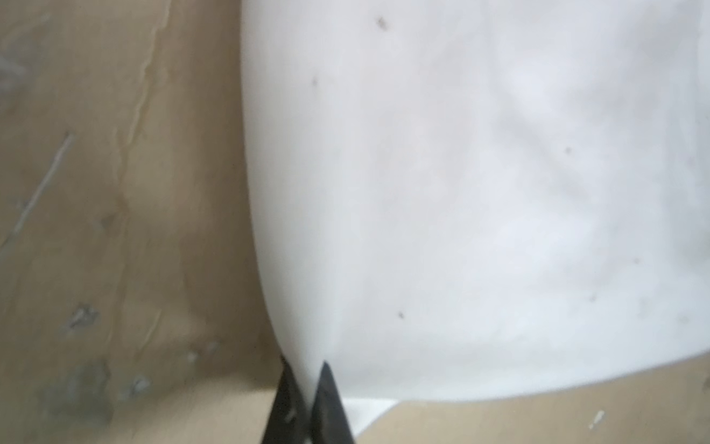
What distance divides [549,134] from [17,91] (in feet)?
0.408

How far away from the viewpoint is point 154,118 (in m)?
0.076

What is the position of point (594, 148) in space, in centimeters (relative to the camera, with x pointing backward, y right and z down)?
(-10.8, 6.5, -2.0)

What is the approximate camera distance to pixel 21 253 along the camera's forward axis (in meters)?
0.072

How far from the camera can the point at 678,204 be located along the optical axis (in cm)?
13.3

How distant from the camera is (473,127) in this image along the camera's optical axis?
0.090 metres

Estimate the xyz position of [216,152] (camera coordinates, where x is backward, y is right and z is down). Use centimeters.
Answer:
(-8.4, -3.4, -1.6)

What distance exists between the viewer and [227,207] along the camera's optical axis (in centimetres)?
9.0

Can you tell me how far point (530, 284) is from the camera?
0.385 ft

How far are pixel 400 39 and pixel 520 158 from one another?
0.043 metres

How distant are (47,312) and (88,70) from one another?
0.053 meters

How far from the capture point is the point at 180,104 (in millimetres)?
77

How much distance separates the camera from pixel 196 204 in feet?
0.283

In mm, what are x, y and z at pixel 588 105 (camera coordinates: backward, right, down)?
(-103, 62, -30)

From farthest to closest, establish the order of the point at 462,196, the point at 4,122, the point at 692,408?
the point at 692,408 > the point at 462,196 > the point at 4,122

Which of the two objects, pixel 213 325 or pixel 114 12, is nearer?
pixel 114 12

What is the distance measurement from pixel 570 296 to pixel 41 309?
0.489 feet

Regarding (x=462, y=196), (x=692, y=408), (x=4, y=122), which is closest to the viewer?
(x=4, y=122)

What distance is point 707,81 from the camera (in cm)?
12.2

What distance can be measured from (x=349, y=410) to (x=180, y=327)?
57 mm

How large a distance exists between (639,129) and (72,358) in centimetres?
16.3

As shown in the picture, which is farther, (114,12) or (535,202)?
(535,202)
